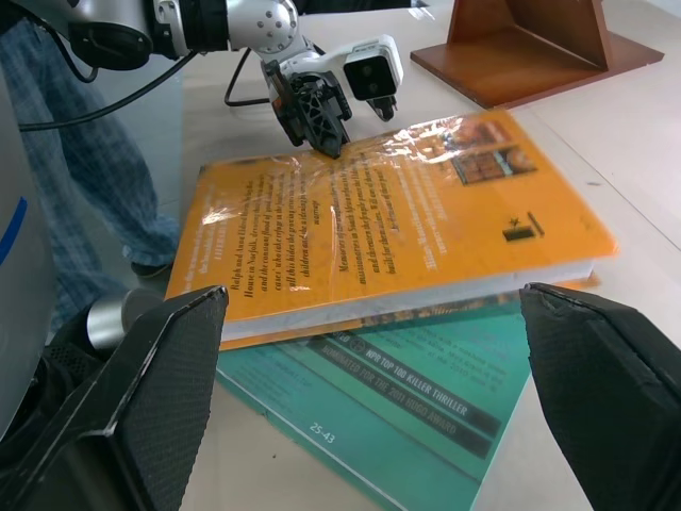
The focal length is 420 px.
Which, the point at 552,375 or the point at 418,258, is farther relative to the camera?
the point at 418,258

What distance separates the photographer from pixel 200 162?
405mm

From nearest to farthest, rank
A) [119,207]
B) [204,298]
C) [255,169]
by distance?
[204,298] < [255,169] < [119,207]

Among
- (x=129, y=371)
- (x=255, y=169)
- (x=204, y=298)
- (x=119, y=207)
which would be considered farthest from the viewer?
(x=119, y=207)

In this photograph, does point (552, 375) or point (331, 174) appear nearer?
point (552, 375)

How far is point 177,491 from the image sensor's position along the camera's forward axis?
2.73 inches

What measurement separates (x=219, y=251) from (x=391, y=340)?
4.59 inches

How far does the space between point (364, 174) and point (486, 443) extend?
0.19m

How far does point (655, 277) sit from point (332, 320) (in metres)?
0.23

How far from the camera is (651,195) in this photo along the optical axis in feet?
1.12

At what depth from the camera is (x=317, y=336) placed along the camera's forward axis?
0.807 feet

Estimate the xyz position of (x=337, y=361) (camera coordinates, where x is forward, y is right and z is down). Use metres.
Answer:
(0.236, 0.001, 0.060)

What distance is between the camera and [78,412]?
58mm

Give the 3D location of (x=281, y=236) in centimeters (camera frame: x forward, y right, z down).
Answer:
(26.4, -3.4, -1.2)

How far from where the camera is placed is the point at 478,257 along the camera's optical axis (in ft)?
0.78

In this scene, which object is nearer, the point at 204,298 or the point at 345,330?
the point at 204,298

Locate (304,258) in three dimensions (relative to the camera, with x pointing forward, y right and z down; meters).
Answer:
(0.250, -0.018, 0.002)

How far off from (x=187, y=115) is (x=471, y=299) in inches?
15.05

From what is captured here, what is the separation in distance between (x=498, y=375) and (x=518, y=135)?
0.597 ft

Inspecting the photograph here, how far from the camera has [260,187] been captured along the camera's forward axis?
30.5 cm

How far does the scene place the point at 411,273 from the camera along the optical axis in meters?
0.24

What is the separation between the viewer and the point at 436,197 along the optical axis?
27.5cm

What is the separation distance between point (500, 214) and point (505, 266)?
0.138ft
